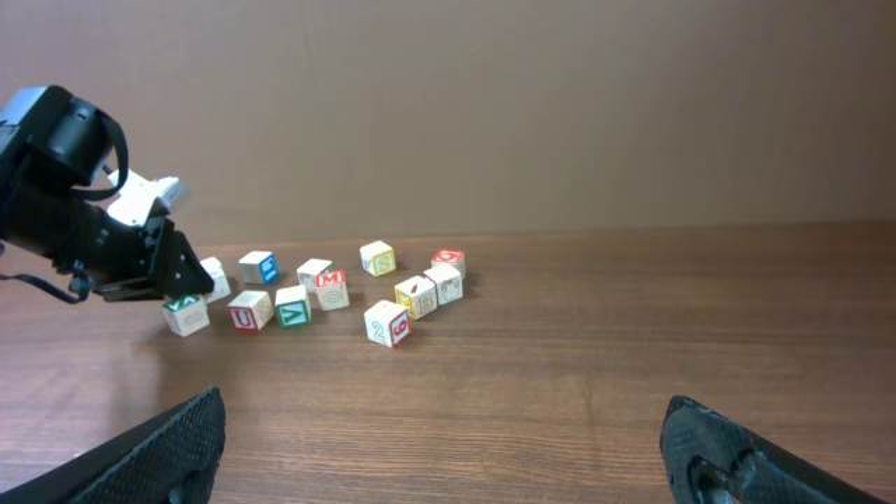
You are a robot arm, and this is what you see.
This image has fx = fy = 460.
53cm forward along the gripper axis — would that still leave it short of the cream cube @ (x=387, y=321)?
No.
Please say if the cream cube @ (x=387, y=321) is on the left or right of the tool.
It's left for the cream cube @ (x=387, y=321).
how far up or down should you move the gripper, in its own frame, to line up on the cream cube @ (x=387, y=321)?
Shift 15.7cm down.
